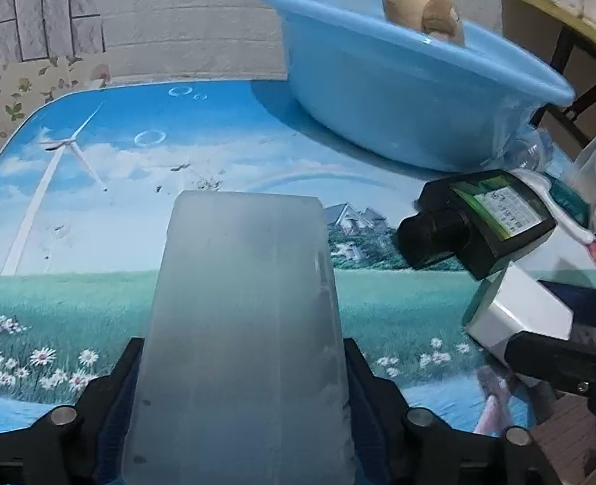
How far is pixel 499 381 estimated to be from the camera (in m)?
0.133

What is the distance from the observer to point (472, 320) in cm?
15.0

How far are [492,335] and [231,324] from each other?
11.1cm

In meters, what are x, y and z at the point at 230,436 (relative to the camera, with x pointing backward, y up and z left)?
(-0.079, -0.049, 0.015)

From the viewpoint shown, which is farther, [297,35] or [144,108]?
[144,108]

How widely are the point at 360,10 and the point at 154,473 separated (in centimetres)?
39.0

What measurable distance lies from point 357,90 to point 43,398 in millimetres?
215

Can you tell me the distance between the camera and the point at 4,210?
154mm

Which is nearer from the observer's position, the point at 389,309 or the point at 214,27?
the point at 389,309

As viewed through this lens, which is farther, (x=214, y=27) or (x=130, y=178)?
(x=214, y=27)

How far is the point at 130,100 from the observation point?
0.831ft

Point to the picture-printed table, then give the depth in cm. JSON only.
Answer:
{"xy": [63, 271], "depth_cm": 13.5}

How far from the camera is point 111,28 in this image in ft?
1.894

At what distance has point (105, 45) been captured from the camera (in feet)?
1.974

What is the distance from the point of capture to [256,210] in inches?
5.13

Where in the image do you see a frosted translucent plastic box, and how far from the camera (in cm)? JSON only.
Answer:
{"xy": [243, 347], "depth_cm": 9.5}

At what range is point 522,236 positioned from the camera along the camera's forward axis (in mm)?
169

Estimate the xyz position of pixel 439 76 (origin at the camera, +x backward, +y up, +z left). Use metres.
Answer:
(-0.158, 0.083, -0.074)

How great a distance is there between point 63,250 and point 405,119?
7.70 inches
